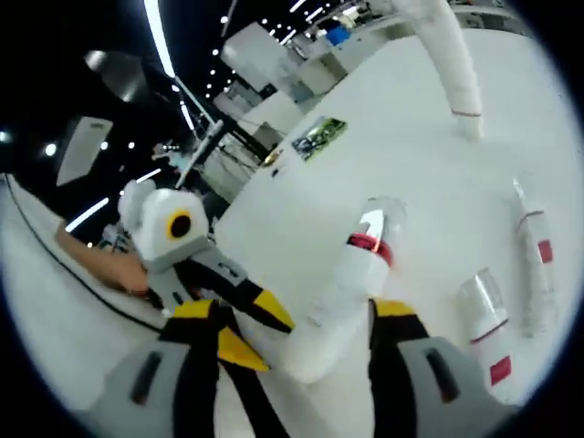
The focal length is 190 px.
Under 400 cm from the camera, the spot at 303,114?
Yes.
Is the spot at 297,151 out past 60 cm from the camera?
No.
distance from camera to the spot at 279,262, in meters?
0.255 m from the camera.
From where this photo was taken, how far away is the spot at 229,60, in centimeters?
The spot at 229,60 sits about 337.9 cm away.
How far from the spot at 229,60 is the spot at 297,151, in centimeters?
Somewhere around 505.0 cm.
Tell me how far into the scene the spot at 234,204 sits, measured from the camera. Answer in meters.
0.516 m from the camera.
